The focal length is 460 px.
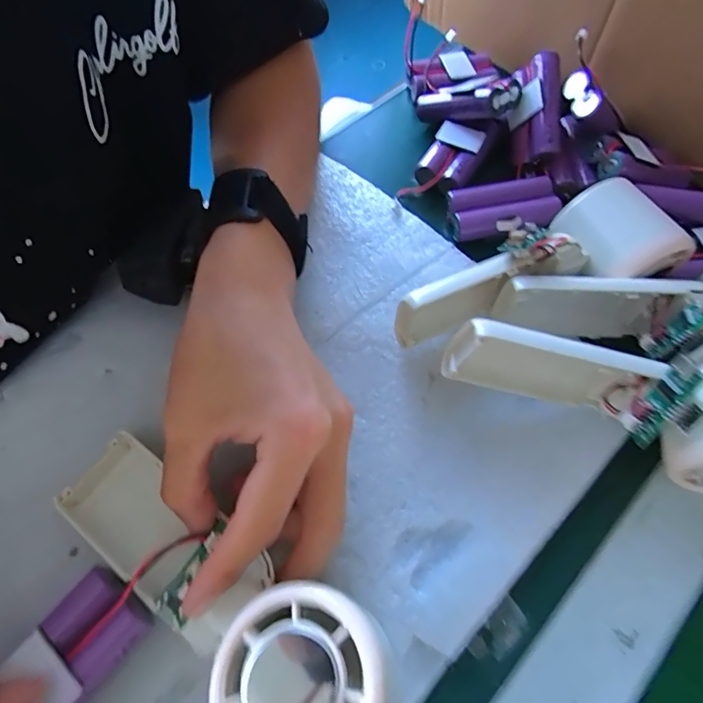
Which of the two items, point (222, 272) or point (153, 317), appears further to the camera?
point (153, 317)

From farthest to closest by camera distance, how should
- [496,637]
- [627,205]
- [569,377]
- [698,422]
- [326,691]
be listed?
[627,205]
[569,377]
[496,637]
[698,422]
[326,691]

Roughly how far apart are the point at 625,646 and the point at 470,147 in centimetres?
29.5

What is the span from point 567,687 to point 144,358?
0.254 metres

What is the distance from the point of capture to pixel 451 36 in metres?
0.339

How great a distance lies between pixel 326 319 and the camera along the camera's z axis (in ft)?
0.868

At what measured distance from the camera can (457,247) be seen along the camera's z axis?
292 mm

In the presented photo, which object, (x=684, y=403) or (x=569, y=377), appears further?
(x=569, y=377)

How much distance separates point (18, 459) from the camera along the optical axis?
0.223 m

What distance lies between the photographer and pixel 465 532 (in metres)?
0.219

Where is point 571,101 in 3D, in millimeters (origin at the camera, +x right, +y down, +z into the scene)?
(142, -161, 299)

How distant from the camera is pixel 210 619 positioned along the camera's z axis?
17.5 cm

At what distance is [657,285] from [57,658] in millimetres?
306

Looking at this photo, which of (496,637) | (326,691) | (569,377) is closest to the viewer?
(326,691)

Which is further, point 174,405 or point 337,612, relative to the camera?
point 174,405

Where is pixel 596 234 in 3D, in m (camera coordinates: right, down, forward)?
(0.136, -0.065, 0.258)

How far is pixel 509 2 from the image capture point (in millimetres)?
339

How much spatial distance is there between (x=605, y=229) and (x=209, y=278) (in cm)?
21.3

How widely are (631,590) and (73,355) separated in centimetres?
29.9

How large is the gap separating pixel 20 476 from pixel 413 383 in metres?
0.198

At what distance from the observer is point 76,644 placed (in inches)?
7.12

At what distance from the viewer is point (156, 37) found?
222 millimetres

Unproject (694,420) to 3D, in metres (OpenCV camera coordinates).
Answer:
(0.131, 0.027, 0.177)
